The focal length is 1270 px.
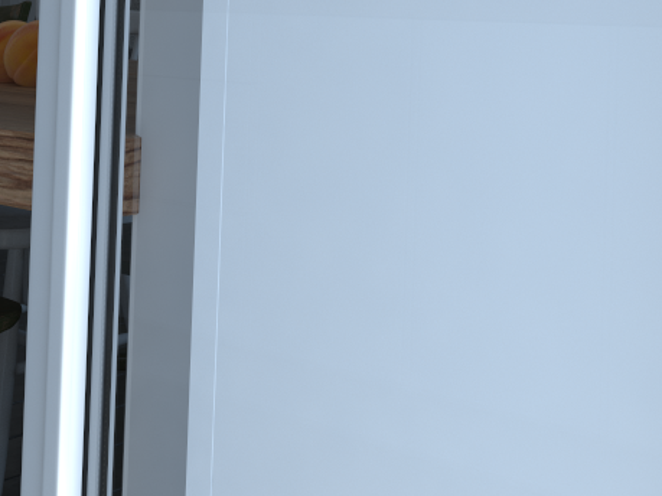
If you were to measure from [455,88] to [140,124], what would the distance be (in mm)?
4118

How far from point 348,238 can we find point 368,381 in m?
1.74

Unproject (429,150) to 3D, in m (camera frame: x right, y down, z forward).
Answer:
(1.27, -1.25, 16.56)

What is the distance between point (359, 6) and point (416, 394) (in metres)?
4.90

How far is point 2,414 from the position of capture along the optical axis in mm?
2222

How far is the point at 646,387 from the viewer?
1649 centimetres

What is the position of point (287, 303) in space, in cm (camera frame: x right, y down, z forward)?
(-53, 66, 1613)

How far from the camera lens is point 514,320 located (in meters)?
16.6

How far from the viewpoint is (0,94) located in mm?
1478

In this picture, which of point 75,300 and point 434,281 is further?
point 434,281

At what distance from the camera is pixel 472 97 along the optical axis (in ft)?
54.3

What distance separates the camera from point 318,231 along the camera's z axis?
16.3 m

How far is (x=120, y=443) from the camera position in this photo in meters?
15.1

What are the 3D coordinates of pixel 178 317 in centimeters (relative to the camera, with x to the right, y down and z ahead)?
(-181, 79, 1560)

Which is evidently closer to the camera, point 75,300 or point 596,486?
point 75,300

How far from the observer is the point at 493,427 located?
1644 centimetres

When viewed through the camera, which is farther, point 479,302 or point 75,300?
point 479,302

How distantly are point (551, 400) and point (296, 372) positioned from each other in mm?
3227

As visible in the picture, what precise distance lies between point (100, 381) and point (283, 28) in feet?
29.6

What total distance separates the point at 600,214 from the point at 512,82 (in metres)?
2.03

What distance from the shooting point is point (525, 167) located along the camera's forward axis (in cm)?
1665
